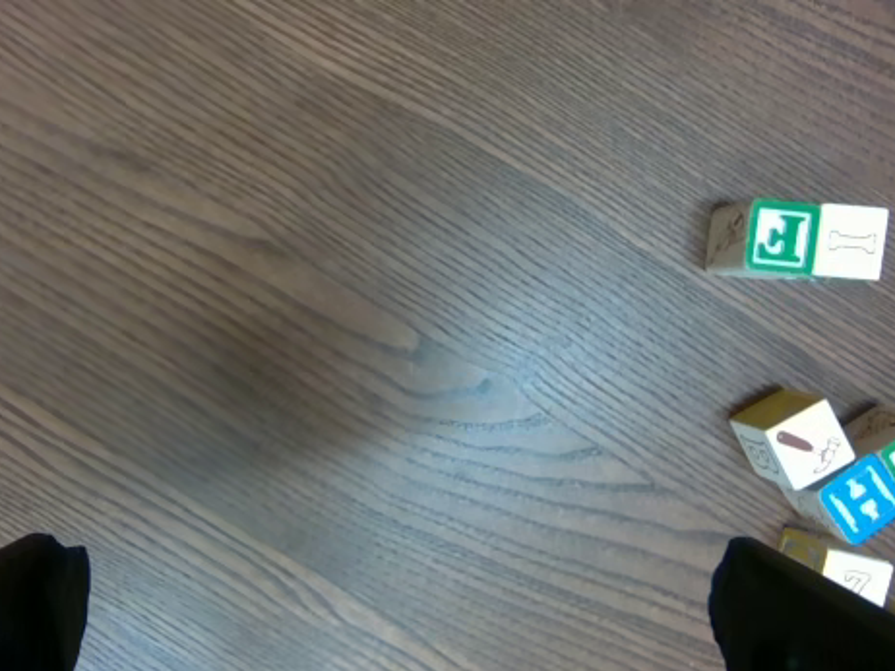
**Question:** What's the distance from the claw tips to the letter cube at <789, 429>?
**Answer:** I'd put it at 25.0 cm.

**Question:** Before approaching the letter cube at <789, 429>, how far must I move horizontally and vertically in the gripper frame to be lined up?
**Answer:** Shift 17.9 cm to the right and 7.7 cm down.

